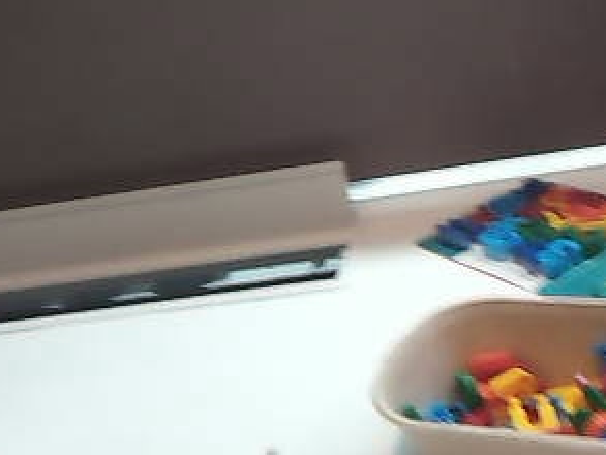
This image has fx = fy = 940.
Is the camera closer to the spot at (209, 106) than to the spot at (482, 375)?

no

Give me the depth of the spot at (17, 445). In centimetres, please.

58.4 centimeters

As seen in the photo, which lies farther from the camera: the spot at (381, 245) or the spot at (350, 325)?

the spot at (381, 245)

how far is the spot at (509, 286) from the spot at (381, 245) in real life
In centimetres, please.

13.1 centimeters

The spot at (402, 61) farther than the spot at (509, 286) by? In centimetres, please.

12.2 centimeters

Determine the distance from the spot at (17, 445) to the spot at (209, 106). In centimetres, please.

30.7 centimeters

